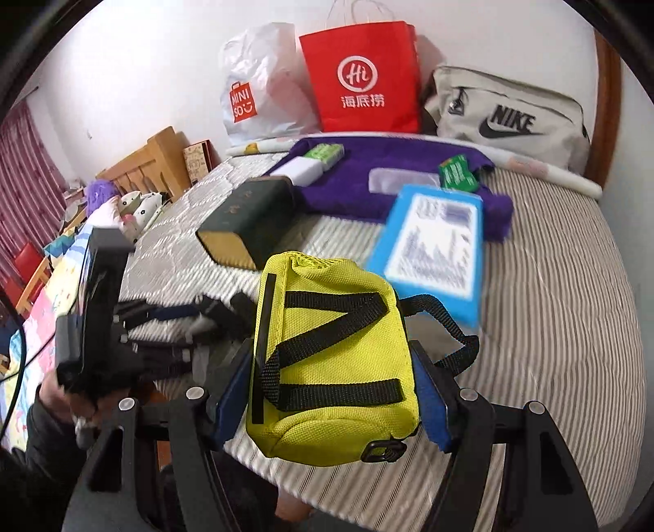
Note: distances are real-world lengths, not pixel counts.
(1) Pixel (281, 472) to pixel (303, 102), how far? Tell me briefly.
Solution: Best guess: 26.3 inches.
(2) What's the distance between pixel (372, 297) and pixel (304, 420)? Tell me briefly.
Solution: 2.7 inches
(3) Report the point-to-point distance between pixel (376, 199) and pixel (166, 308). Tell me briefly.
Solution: Looks like 10.6 inches.
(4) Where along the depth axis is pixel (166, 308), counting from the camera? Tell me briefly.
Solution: Maybe 9.1 inches.
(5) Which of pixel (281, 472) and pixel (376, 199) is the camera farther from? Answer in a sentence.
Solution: The more distant is pixel (376, 199).
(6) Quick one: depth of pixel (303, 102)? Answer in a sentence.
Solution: It's roughly 19.5 inches from the lens.
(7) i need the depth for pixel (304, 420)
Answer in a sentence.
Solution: I'd estimate 3.2 inches.
